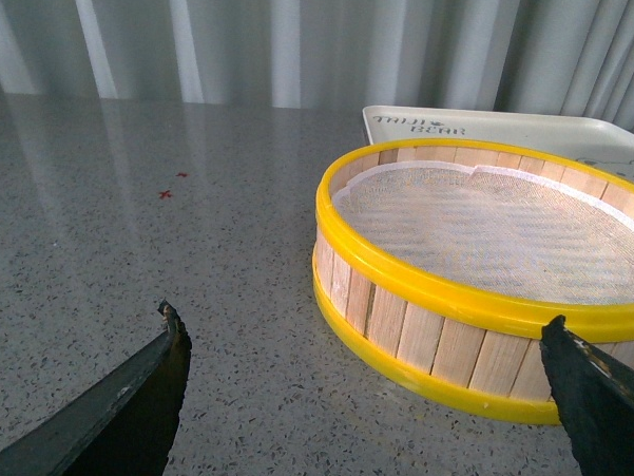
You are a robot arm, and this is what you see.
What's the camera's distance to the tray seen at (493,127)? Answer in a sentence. In this image, the depth of the tray seen at (493,127) is roughly 65.7 cm.
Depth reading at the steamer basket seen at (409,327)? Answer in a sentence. From the viewpoint of this photo, the steamer basket seen at (409,327) is 19.6 cm away.
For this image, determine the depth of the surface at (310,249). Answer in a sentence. The surface at (310,249) lies at roughly 32.3 cm from the camera.
